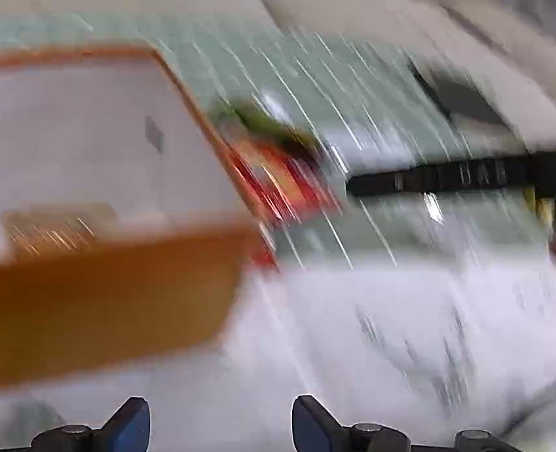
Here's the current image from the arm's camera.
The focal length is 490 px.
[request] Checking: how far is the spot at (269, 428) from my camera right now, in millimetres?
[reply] 283 millimetres
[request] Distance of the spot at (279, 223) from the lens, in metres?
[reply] 0.420 metres
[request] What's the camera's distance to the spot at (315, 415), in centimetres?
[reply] 11.6 centimetres
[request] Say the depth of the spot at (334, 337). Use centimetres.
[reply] 34.7 centimetres
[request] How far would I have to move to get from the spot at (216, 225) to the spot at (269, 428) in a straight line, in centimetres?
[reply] 13.5 centimetres
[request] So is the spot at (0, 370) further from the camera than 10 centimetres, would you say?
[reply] yes
